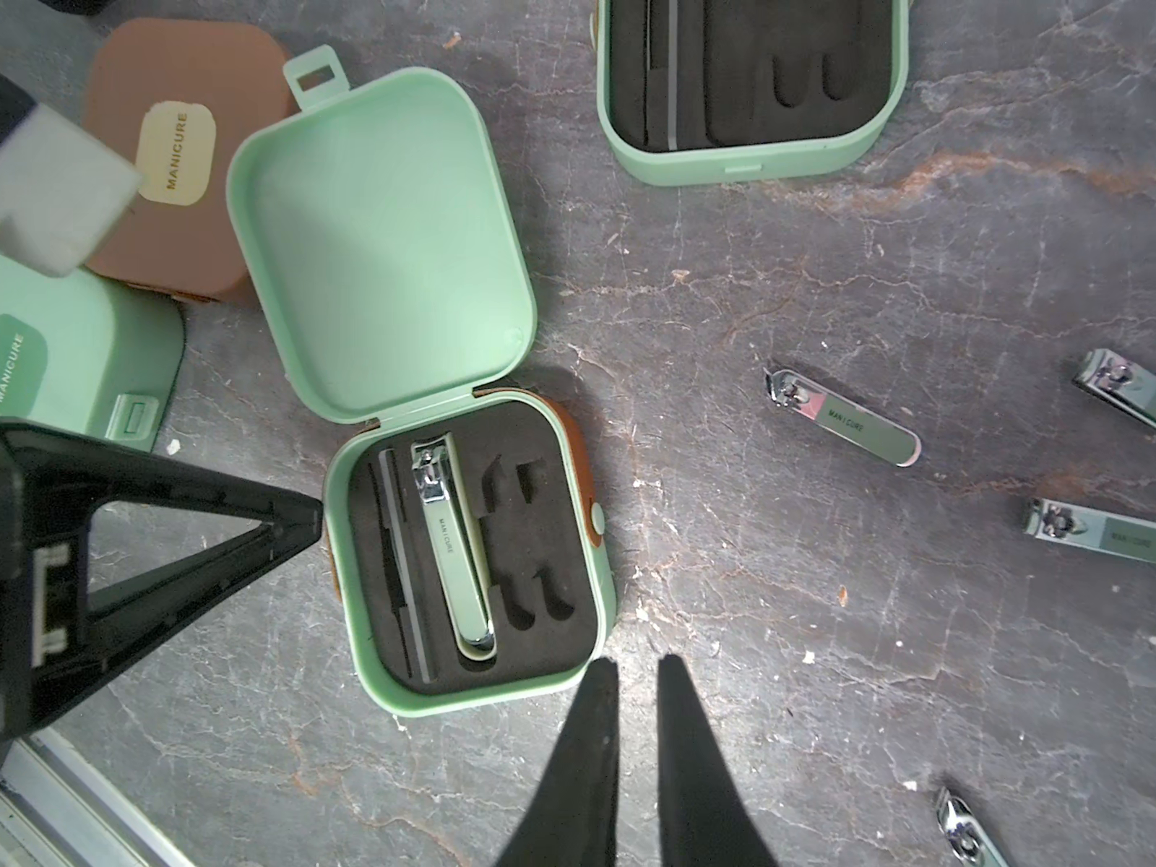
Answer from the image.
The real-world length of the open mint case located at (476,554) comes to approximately twenty-six centimetres.
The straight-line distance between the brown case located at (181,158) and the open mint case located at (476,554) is twenty centimetres.
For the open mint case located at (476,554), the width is ten centimetres.
